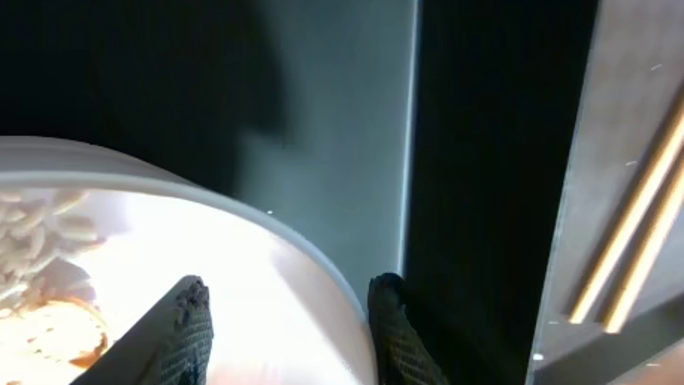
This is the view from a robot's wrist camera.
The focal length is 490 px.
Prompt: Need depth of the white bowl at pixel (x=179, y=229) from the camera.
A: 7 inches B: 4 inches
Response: B

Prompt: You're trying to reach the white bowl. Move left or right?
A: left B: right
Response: A

